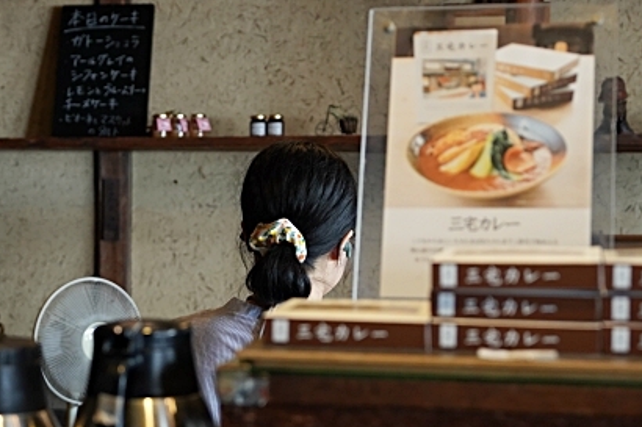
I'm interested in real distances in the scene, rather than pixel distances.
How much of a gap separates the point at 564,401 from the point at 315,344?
0.25 m

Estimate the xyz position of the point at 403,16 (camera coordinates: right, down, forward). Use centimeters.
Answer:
(9, -22, 161)

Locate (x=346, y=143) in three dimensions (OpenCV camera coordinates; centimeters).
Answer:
(9, -24, 490)

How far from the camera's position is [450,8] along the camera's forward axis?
5.28 feet

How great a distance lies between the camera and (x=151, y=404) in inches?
58.6

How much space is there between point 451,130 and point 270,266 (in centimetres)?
77

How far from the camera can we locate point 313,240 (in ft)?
7.75

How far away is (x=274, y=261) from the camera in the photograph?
7.48 ft

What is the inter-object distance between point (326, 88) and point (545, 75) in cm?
388

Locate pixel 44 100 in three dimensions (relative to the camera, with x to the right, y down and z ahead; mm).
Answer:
(-1093, -446, 5587)

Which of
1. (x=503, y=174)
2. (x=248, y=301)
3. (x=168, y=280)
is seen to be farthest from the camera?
(x=168, y=280)

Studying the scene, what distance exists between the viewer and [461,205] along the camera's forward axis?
60.5 inches

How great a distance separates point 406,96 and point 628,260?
34 cm

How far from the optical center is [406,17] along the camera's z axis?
1.60 meters

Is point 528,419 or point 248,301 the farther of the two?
point 248,301

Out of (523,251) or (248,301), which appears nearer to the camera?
(523,251)

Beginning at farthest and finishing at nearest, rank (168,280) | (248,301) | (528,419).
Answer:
(168,280), (248,301), (528,419)

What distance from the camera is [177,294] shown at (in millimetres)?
5539

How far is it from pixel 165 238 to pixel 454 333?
4.20 meters

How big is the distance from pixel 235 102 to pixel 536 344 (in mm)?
4172

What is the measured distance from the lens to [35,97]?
5588mm

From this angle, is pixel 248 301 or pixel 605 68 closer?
pixel 605 68

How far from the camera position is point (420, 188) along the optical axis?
1.56 m
